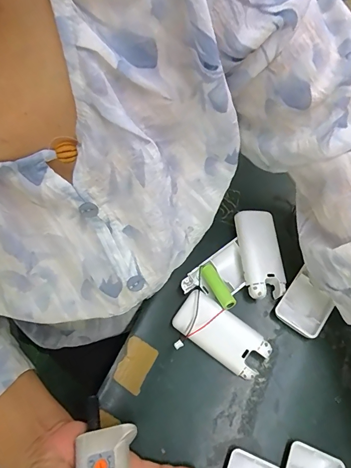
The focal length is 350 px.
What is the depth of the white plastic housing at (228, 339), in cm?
33.8
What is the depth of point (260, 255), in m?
0.362
